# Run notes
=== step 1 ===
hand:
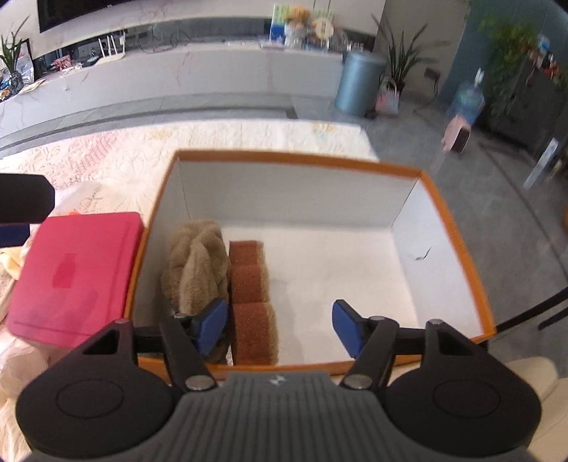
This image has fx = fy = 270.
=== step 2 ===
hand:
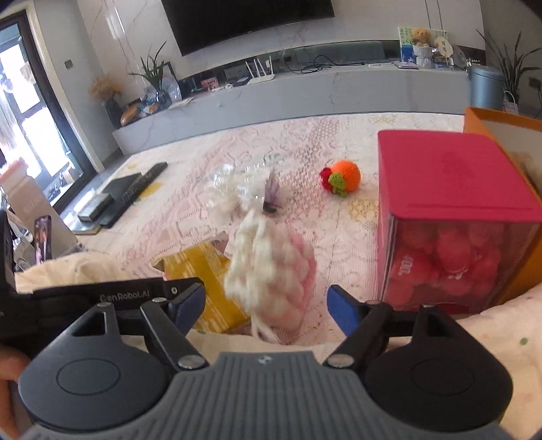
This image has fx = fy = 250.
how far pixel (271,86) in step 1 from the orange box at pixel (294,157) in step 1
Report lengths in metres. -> Around 1.44 m, point to point.
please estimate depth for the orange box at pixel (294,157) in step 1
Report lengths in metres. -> It's 0.26 m away.
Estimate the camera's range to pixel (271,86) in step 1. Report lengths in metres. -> The depth is 1.46 m.
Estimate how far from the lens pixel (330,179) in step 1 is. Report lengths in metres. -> The depth is 0.28 m.
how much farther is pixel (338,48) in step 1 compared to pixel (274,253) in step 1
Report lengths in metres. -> Just about 1.08 m.
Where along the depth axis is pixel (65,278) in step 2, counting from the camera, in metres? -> Pixel (65,278) in step 2 sits about 0.20 m away.
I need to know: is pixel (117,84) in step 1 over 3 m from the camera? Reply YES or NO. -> NO
